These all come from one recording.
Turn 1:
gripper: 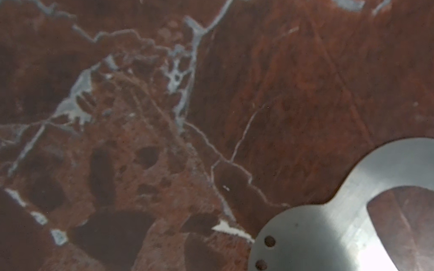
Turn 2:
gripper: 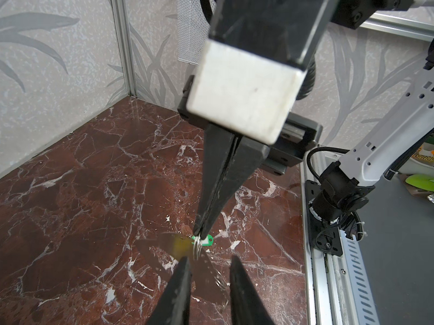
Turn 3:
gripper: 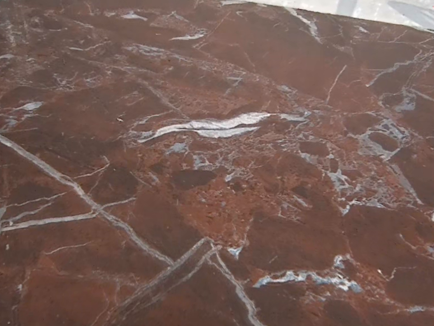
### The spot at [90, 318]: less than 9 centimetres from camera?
Nope.

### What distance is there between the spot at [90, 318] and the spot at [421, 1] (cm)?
Approximately 44.6 centimetres.

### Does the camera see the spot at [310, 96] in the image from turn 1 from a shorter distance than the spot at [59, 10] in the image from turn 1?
Yep.

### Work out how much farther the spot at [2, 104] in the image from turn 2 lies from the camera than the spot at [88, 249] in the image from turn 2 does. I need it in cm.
Approximately 6.3 centimetres.

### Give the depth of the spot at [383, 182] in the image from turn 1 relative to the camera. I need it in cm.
Approximately 8.1 centimetres.

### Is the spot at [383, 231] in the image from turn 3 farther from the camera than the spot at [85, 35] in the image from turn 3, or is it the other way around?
The spot at [85, 35] in the image from turn 3.

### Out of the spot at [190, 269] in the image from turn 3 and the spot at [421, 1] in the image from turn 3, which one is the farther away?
The spot at [421, 1] in the image from turn 3.

